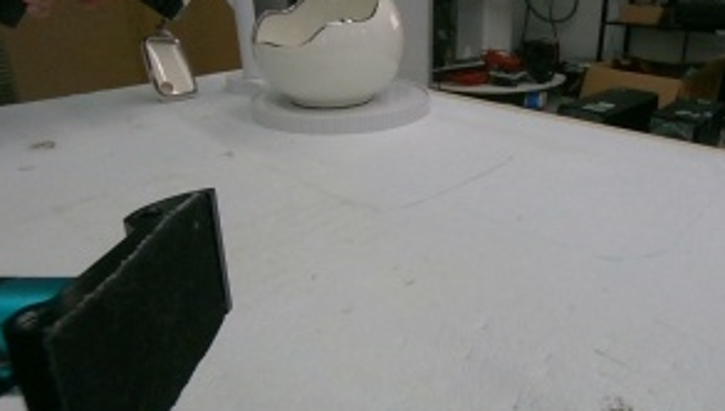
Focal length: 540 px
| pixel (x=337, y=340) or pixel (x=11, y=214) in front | Pixel (x=337, y=340). |
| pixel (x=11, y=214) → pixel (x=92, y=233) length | 7 cm. |
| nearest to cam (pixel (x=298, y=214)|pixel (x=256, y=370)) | Pixel (x=256, y=370). |
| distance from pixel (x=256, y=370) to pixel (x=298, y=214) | 13 cm. |
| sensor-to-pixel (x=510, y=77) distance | 256 cm. |
